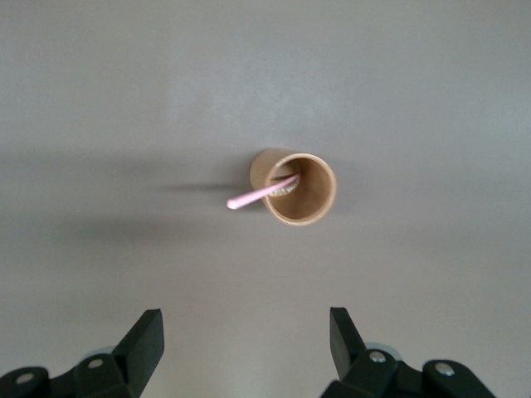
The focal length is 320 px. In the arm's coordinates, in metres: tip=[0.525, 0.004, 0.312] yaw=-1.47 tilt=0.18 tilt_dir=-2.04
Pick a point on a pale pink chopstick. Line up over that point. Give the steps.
Pale pink chopstick: pixel (259, 196)
Going straight down, the gripper lands at: (225, 197)
Error right in the picture ≈ 0.030 m
Error up in the picture ≈ 0.029 m
Picture right, in the arm's axes = (cos(yaw), sin(yaw)) = (cos(-1.47), sin(-1.47)) = (0.101, -0.995)
Picture up, in the arm's axes = (-sin(yaw), cos(yaw)) = (0.995, 0.101)
Move = error right × picture right + error up × picture up = 0.030 × (0.101, -0.995) + 0.029 × (0.995, 0.101) = (0.032, -0.027) m
Target = tip + move = (0.525, 0.004) + (0.032, -0.027) = (0.557, -0.023) m
Length of the move = √(0.032² + (-0.027)²) = 0.042 m
Lined up before moving (within 0.02 m)? 0.042 ≥ 0.02, so no
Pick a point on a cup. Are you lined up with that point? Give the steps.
Cup: pixel (297, 191)
Going straight down, the gripper lands at: (225, 197)
Error right in the picture ≈ 0.100 m
Error up in the picture ≈ 0.010 m
Picture right, in the arm's axes = (cos(yaw), sin(yaw)) = (cos(-1.47), sin(-1.47)) = (0.101, -0.995)
Picture up, in the arm's axes = (-sin(yaw), cos(yaw)) = (0.995, 0.101)
Move = error right × picture right + error up × picture up = 0.100 × (0.101, -0.995) + 0.010 × (0.995, 0.101) = (0.020, -0.098) m
Target = tip + move = (0.525, 0.004) + (0.020, -0.098) = (0.545, -0.094) m
Length of the move = √(0.020² + (-0.098)²) = 0.100 m
Lined up (within 0.02 m)? 0.100 ≥ 0.02, so no
